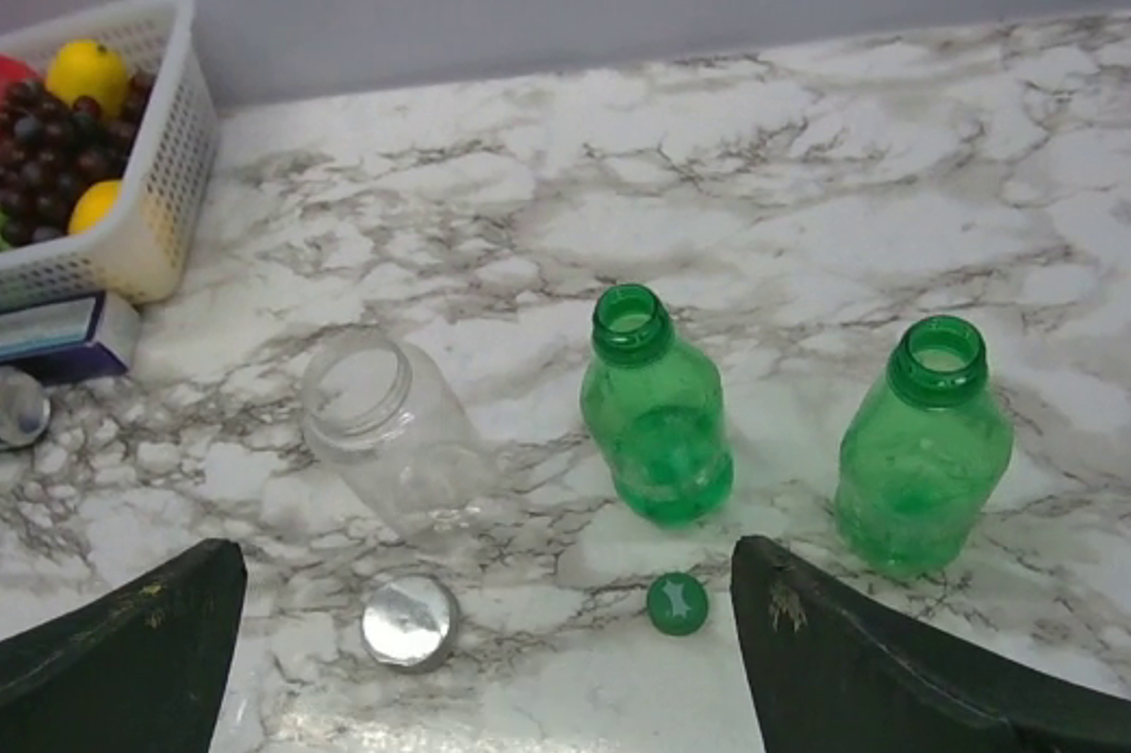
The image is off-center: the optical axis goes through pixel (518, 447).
Assuming the axes x right, y down, z forward, what is the location of the green bottle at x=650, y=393 in cm relative to the camera? -> [5.3, -2.1, 34.3]
